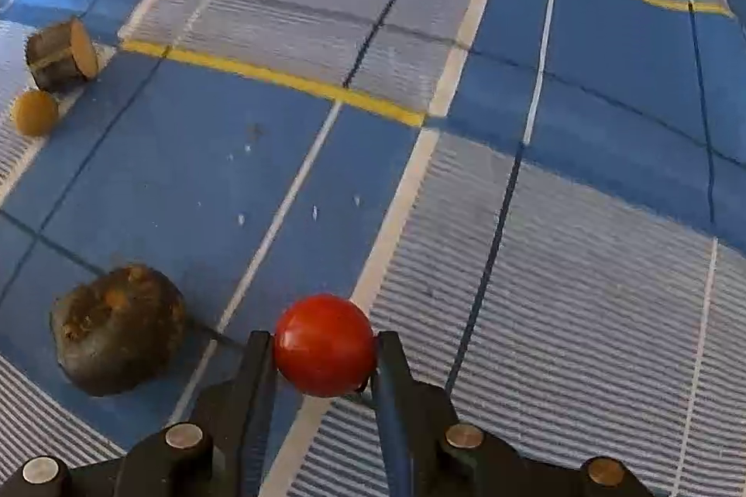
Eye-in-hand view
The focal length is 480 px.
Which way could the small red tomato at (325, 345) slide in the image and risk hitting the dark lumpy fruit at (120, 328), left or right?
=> left
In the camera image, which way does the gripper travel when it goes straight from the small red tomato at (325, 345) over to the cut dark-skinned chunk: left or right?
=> left
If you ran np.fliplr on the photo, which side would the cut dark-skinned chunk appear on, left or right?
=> right
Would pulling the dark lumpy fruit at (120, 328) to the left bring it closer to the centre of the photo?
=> no
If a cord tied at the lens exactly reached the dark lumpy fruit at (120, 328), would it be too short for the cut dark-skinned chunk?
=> yes
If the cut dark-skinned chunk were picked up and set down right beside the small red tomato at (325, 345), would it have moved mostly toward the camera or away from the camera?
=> toward the camera
